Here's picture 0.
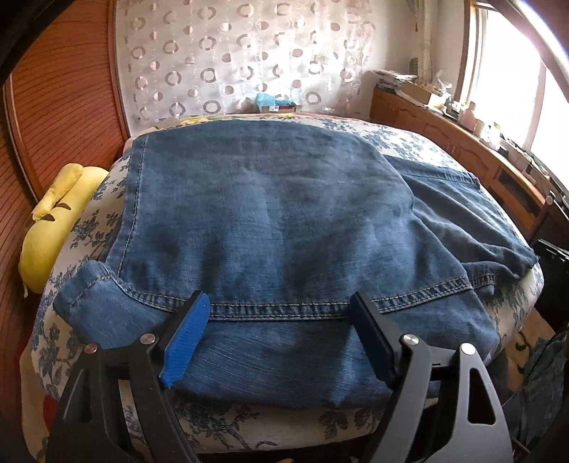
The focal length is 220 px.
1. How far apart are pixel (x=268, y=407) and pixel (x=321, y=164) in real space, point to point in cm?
19.4
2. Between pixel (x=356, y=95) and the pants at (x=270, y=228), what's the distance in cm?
219.6
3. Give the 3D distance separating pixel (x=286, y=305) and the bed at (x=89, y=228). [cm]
22.5
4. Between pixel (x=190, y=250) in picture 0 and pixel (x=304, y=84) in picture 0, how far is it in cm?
206.2
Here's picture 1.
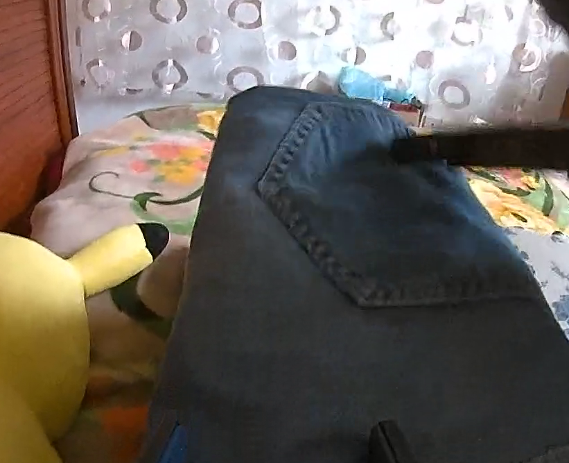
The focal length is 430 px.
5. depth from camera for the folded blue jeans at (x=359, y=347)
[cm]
13.7
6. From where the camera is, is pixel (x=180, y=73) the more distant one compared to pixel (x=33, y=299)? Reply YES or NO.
YES
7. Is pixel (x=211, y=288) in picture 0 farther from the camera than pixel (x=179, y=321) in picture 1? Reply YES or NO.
NO
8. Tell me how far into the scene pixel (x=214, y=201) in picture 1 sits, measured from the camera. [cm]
19.4
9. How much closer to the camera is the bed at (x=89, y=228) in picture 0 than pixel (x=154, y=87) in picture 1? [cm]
159.2
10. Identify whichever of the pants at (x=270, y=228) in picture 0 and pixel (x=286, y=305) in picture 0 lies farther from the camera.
pants at (x=270, y=228) in picture 0
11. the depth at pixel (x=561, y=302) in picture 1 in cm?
23.1
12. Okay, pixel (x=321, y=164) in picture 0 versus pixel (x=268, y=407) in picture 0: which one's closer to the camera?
pixel (x=268, y=407) in picture 0
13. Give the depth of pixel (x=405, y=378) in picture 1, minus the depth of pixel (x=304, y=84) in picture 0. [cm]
-148.9
